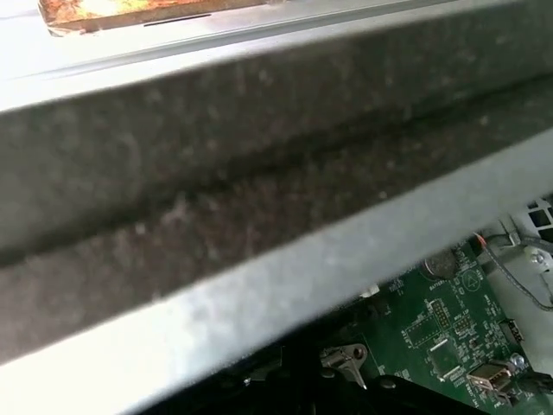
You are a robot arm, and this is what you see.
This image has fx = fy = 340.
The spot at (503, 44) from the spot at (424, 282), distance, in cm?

18.3 cm

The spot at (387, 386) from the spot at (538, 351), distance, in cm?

19.0 cm

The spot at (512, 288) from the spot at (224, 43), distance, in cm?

25.1 cm

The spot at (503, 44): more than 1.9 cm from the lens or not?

Yes

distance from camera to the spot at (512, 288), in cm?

22.5 cm

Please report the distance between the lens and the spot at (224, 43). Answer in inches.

8.8 in

